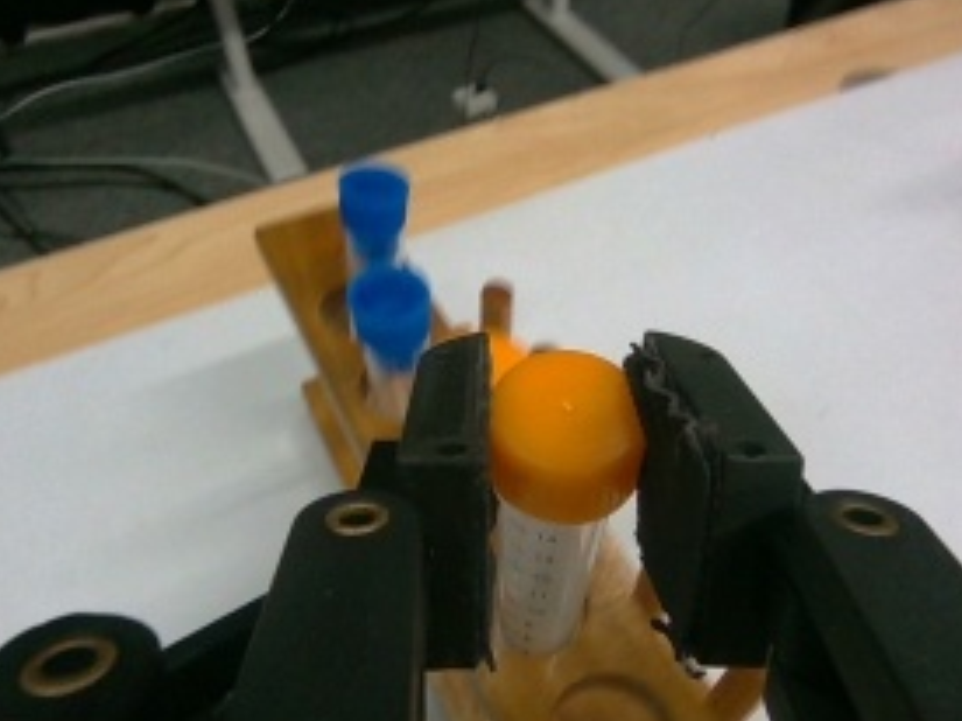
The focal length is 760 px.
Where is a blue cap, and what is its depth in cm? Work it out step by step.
Location: (386, 292)
Edges: (388, 267), (388, 365)
Size in the image = 365 - 267 = 98 px
Actual size ~ 2.0 cm
Distance = focal length * actual size / size in the image = 760 * 2.0 / 98 = 15.5 cm
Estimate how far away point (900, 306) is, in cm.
32.1
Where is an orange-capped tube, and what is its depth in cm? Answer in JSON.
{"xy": [561, 425], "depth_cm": 9.4}
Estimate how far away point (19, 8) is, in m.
1.70
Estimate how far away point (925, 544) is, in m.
0.07
